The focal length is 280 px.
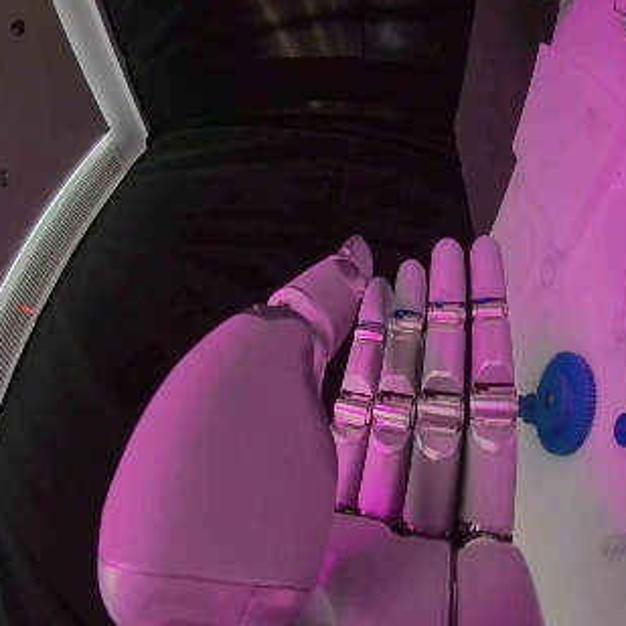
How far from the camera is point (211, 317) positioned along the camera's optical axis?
0.739 metres

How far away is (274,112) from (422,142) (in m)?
0.723

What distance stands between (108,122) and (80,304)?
0.894 m

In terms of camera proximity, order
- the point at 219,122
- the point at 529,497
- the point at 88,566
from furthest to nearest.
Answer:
1. the point at 219,122
2. the point at 88,566
3. the point at 529,497

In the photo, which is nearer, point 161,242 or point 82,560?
point 82,560

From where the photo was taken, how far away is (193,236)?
2.965 ft

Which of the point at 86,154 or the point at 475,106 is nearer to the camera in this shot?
the point at 475,106

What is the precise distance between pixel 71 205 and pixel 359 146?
138.9 cm

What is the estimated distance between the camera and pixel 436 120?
1.063 metres

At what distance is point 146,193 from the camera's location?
1.096 metres

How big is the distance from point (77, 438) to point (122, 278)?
1.580ft

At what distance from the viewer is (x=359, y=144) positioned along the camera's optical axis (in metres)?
1.061

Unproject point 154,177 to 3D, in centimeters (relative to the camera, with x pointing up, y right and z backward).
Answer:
(55.1, -76.0, -115.2)

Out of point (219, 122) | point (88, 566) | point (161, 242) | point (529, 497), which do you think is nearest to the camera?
point (529, 497)

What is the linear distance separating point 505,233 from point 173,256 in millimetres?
931

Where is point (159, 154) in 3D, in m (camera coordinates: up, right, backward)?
(0.708, -0.818, -1.263)

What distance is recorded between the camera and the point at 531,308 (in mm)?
228

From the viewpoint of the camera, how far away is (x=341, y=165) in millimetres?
1003

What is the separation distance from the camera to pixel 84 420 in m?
0.628

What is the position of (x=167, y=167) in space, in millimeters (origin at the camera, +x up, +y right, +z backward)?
(595, -708, -1177)

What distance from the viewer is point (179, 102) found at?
4.138ft

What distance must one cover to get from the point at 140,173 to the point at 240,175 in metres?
0.645

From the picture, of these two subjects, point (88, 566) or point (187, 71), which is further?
point (187, 71)
